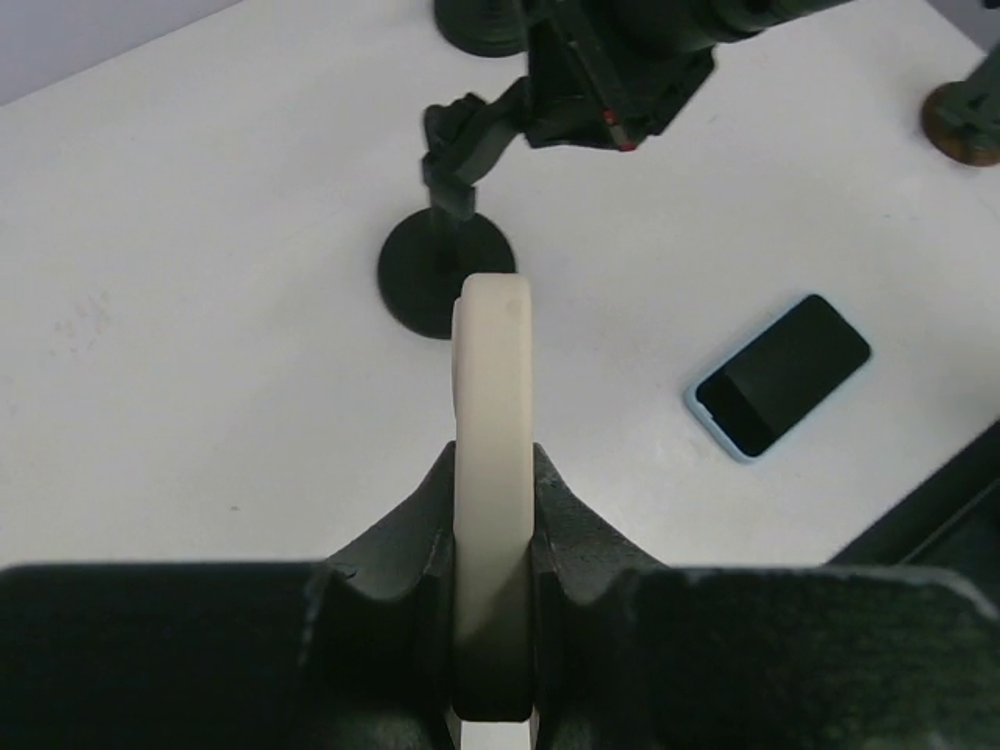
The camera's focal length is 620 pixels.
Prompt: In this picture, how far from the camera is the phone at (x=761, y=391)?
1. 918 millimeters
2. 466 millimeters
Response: 2

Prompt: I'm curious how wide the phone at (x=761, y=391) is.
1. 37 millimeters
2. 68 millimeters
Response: 2

